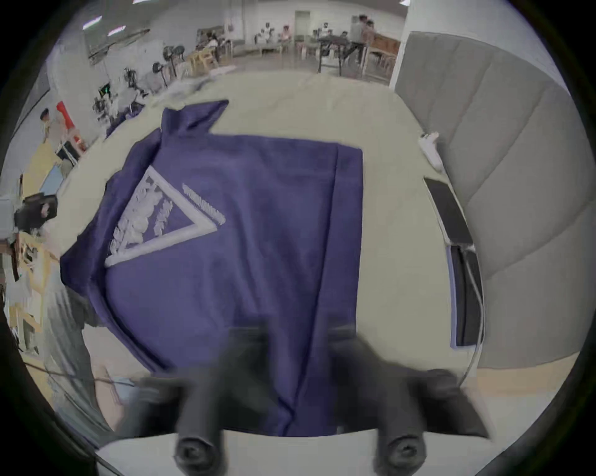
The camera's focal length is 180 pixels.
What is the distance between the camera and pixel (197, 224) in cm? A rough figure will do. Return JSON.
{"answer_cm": 23}
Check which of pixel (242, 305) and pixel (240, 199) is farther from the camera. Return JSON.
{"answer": "pixel (240, 199)"}
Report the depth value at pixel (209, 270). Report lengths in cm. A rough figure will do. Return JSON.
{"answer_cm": 20}
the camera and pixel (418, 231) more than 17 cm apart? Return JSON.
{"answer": true}
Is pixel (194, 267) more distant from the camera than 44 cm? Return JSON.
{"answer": false}
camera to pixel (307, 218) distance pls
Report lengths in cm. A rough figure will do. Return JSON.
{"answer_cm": 23}
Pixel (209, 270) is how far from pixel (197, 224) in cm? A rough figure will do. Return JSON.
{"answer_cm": 8}
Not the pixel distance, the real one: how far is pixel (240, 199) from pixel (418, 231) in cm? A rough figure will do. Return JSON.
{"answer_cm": 28}
